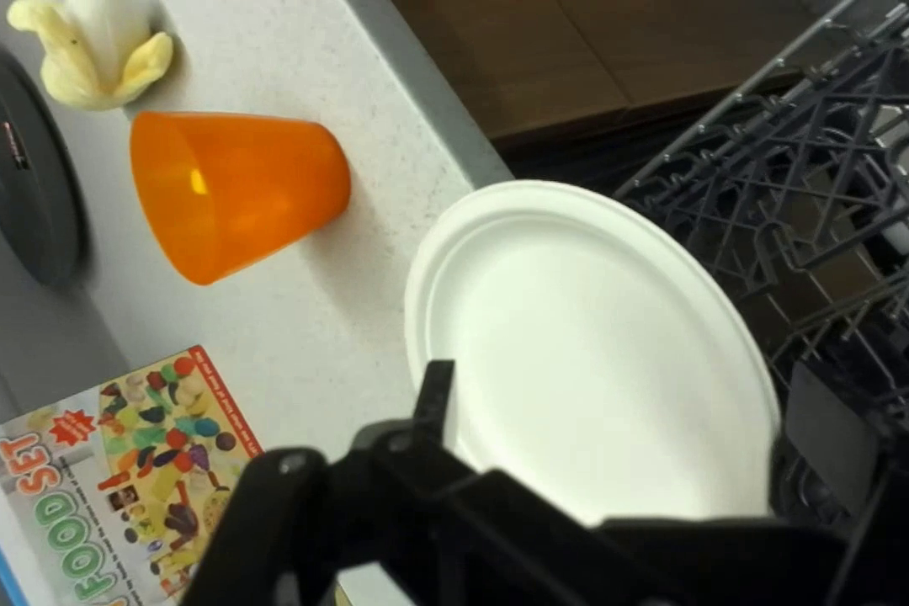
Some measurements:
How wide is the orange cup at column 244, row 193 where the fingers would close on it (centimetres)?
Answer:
Something like 6.6 centimetres.
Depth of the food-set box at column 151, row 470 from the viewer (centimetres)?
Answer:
Depth: 47.7 centimetres.
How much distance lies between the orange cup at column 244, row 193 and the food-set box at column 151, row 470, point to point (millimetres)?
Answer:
Just about 318 millimetres.
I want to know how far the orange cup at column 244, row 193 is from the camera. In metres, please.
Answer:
Close to 0.265 metres.
